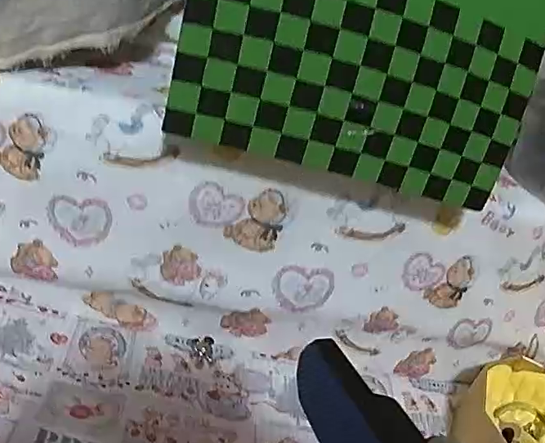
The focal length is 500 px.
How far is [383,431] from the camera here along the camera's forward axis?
84 mm

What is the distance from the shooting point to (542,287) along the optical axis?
0.322 metres

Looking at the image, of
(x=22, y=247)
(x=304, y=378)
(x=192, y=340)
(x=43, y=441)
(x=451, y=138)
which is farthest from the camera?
(x=192, y=340)

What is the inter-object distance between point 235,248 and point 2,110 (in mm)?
146

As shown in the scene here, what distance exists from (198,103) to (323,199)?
89mm

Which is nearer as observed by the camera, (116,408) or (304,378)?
(304,378)

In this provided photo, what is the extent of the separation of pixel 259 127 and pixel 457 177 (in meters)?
0.106

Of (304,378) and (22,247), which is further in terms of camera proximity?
(22,247)

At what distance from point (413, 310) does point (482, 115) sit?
0.432 ft

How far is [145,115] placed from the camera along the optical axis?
0.797ft

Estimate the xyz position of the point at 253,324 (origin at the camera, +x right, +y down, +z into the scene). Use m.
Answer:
(-0.010, 0.063, 0.307)

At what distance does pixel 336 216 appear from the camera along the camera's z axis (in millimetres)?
274

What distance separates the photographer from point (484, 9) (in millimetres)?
202

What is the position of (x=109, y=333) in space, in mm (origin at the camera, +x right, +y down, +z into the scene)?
(-98, 69, 290)

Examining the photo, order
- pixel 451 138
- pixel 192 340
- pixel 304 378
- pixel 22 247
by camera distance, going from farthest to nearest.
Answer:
1. pixel 192 340
2. pixel 22 247
3. pixel 451 138
4. pixel 304 378

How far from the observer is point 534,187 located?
1.064 feet

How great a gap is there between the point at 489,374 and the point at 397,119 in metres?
0.195

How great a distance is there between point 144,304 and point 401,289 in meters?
0.157

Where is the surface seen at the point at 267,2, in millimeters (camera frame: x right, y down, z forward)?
(2, -90, 195)

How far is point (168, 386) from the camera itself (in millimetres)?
269

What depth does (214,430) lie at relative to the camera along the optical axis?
25.4 cm

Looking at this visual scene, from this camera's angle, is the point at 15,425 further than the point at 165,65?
No

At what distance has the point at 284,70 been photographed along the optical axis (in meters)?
0.212
